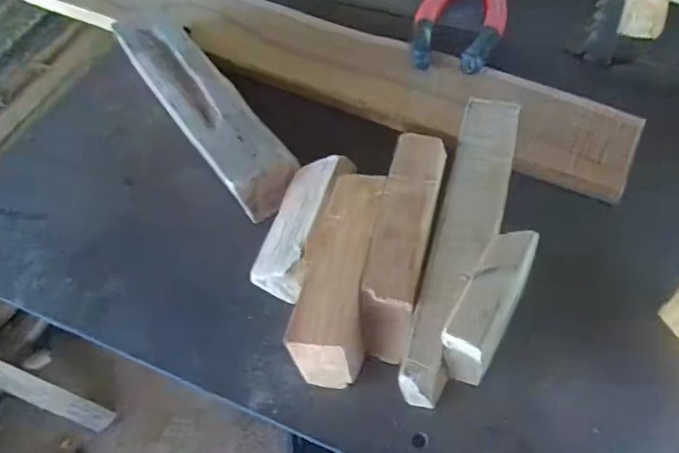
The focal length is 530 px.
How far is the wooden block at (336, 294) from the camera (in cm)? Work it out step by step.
Endpoints: (345, 174), (319, 387)
Physical span ≈ 10.9 cm
Span in pixels = √((345 - 319)² + (387 - 174)²) = 215 px
Distance from the camera = focal length × physical span / span in pixels = 530 × 10.9 / 215 = 26.9 cm
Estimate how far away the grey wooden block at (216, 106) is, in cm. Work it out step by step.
Endpoints: (128, 19), (277, 210)
Physical span ≈ 16.1 cm
Span in pixels = √((277 - 128)² + (210 - 19)²) = 242 px
Distance from the camera = focal length × physical span / span in pixels = 530 × 16.1 / 242 = 35.3 cm
